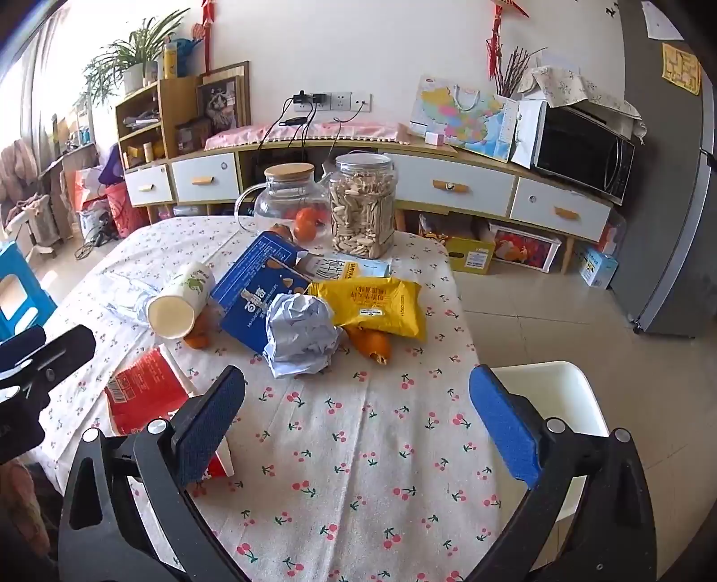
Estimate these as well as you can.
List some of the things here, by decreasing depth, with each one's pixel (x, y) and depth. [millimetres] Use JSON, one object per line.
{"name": "glass jar", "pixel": [291, 197], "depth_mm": 407}
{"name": "glass jar", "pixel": [362, 186], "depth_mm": 367}
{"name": "white plastic bin", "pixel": [560, 389], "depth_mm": 329}
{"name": "yellow snack package", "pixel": [390, 305], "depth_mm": 299}
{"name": "blue cardboard box", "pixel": [245, 293], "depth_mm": 265}
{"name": "crumpled white paper", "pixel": [302, 336], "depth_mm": 241}
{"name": "paper cup", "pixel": [174, 312], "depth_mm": 241}
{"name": "red snack package", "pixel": [151, 388], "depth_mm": 184}

